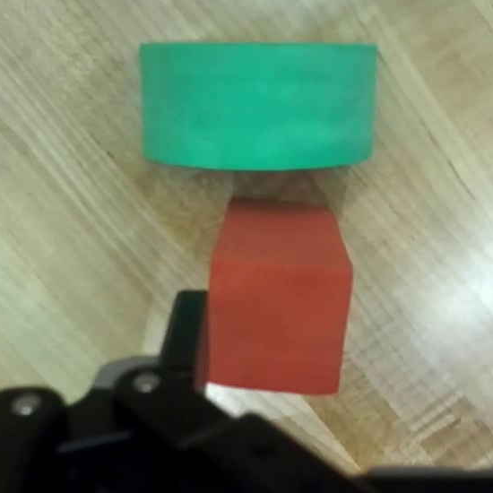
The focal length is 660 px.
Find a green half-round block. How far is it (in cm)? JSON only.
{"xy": [256, 107], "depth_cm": 19.5}
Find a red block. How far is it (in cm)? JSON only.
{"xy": [281, 263], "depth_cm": 16.9}
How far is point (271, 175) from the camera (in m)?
0.24
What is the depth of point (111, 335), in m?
0.26
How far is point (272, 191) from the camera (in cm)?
24.2
